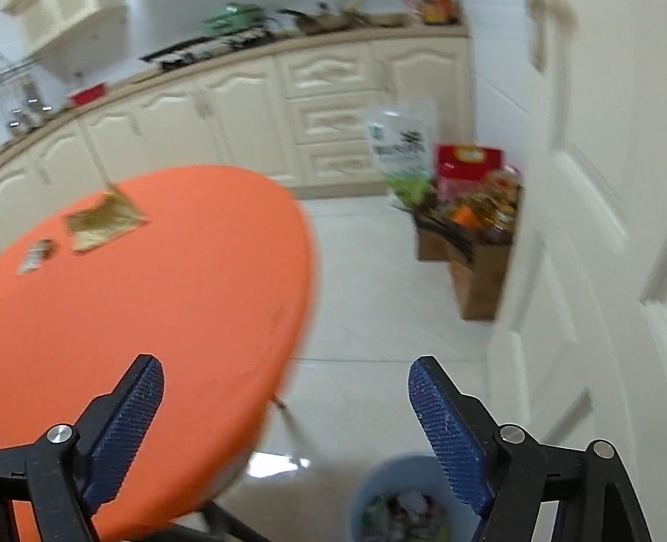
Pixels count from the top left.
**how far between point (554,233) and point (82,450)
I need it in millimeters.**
618 millimeters

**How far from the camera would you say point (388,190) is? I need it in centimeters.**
170.2 centimeters

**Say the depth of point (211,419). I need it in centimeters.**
19.2 centimeters

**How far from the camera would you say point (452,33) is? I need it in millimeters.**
1163 millimeters

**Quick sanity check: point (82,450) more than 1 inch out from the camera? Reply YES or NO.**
YES

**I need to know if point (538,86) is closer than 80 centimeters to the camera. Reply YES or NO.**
YES

